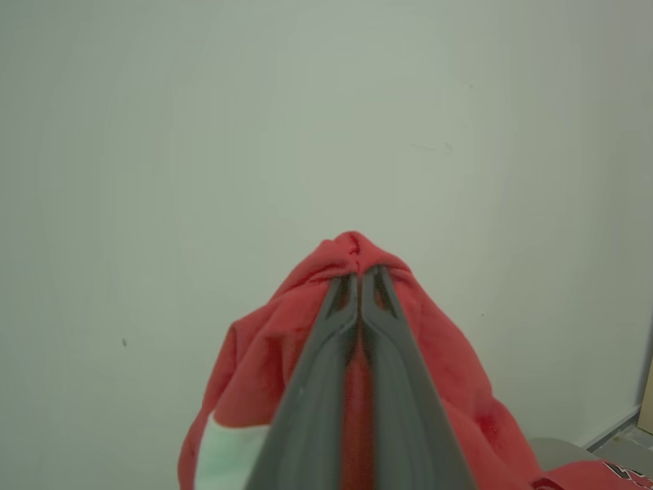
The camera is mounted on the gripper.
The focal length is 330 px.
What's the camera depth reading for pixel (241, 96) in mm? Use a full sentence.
From the lens, pixel (241, 96) is about 384 mm away.
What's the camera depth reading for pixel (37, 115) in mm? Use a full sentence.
From the lens, pixel (37, 115) is about 321 mm away.
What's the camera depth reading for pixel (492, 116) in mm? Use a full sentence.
From the lens, pixel (492, 116) is about 519 mm away.
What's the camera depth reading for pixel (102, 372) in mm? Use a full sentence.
From the lens, pixel (102, 372) is about 376 mm away.
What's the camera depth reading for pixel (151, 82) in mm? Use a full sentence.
From the lens, pixel (151, 82) is about 350 mm away.
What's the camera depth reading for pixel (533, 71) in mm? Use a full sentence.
From the lens, pixel (533, 71) is about 534 mm away.
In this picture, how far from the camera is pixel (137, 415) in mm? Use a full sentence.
In this image, the depth of pixel (137, 415) is roughly 394 mm.
